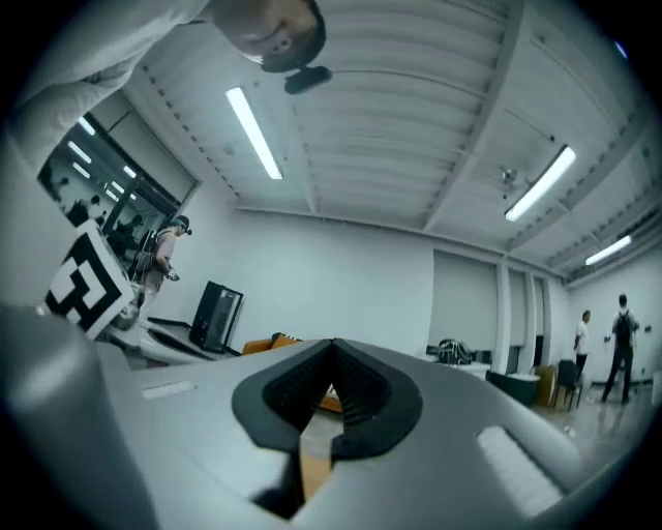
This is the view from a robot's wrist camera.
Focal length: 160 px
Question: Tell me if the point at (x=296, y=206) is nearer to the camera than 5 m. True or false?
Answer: True

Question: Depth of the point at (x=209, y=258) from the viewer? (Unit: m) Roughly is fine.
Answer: 2.69 m

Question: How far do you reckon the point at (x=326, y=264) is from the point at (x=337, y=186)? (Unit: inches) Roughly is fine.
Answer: 48 in

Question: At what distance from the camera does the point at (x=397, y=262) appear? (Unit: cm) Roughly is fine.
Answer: 236 cm

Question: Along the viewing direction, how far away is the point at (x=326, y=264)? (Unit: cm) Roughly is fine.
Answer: 245 cm

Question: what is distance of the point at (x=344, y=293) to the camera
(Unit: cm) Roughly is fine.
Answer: 226 cm

